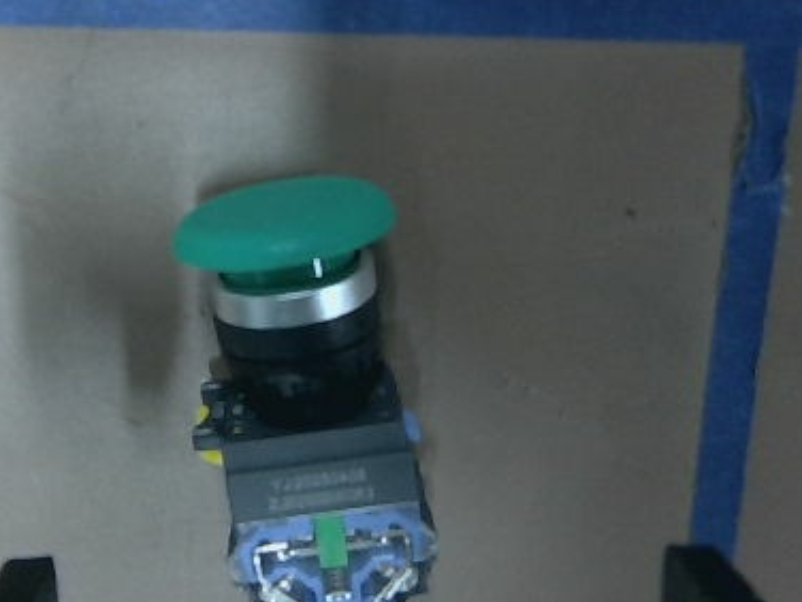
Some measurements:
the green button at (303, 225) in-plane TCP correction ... 8 mm to the left and 56 mm up
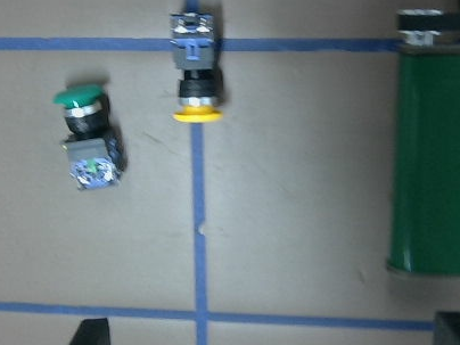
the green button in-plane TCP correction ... 124 mm to the left and 61 mm up
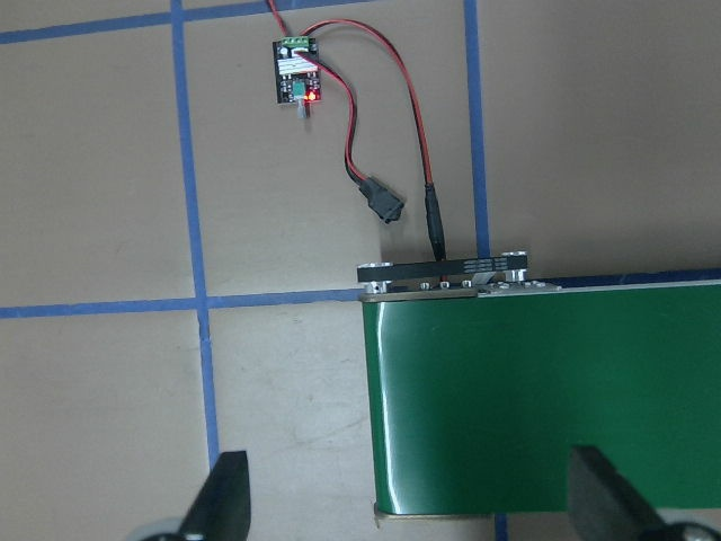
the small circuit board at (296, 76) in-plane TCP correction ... 68 mm to the left and 184 mm up
